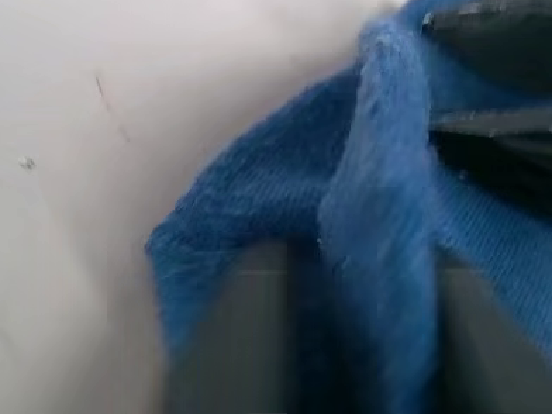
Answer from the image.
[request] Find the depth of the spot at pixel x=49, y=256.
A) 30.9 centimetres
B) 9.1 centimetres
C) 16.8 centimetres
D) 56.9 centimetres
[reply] B)
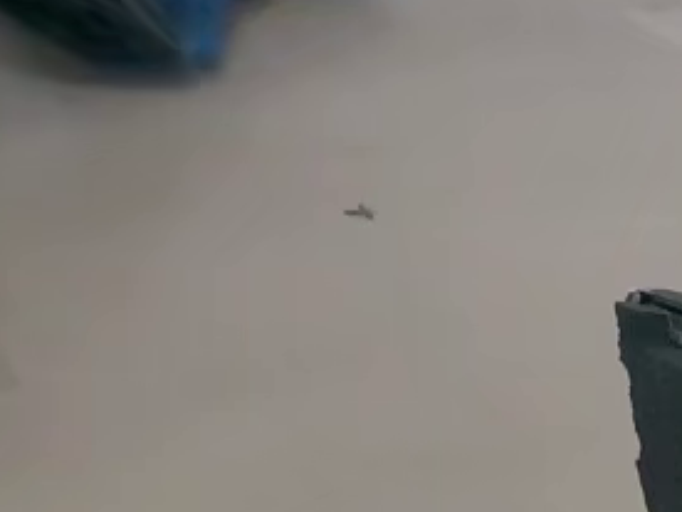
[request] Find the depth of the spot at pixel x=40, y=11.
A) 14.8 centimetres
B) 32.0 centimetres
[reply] B)
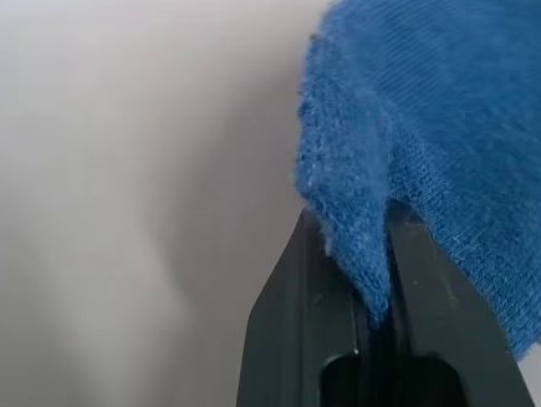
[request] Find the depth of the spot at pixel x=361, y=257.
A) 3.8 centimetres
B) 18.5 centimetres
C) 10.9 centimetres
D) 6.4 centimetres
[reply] D)
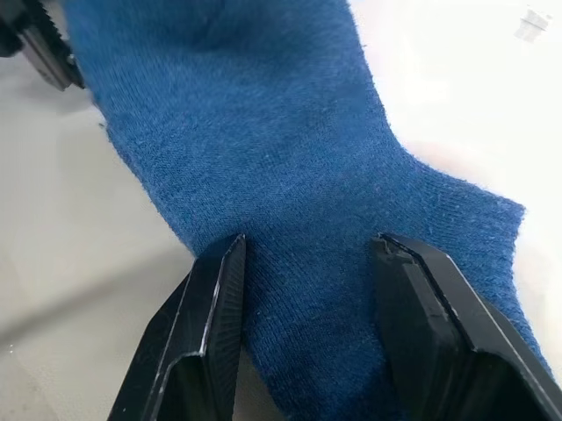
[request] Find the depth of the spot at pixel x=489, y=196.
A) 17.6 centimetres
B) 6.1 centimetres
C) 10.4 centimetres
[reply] C)
